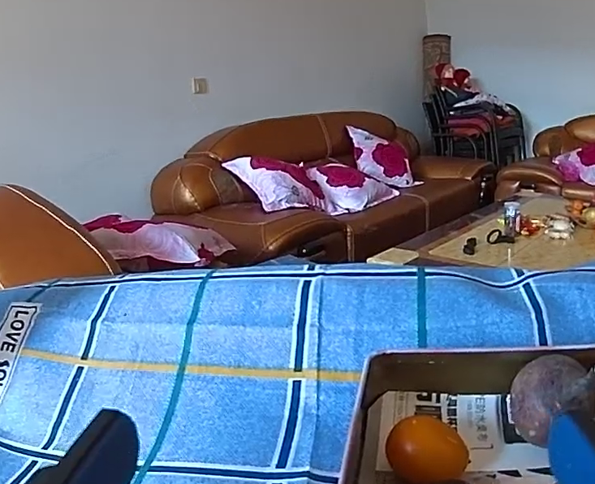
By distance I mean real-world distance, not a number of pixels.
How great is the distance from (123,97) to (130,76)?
120 mm

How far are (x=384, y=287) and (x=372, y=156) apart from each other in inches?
109.16

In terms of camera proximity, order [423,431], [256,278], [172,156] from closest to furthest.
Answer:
[423,431]
[256,278]
[172,156]

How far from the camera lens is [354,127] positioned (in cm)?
321.0

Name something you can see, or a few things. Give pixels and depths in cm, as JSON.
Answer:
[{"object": "blue checked tablecloth", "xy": [192, 366], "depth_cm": 32.0}, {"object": "purple fruit", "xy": [546, 395], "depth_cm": 21.5}]

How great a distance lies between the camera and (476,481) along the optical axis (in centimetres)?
21.7

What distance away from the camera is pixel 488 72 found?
3.987 m

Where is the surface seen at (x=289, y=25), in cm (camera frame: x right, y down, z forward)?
(-7.6, -145.0, 311.5)

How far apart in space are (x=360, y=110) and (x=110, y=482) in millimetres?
3663

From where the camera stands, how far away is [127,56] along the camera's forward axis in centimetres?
235.2

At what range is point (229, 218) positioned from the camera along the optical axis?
7.038 ft

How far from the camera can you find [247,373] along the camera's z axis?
1.027 feet

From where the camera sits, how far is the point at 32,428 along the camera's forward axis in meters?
0.287

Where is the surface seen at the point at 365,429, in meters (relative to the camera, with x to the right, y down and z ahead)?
(0.036, 0.102, 0.255)

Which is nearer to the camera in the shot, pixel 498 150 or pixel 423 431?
pixel 423 431

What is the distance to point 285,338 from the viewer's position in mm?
324

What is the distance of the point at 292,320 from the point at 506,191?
3.147m

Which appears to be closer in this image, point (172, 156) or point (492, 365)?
point (492, 365)
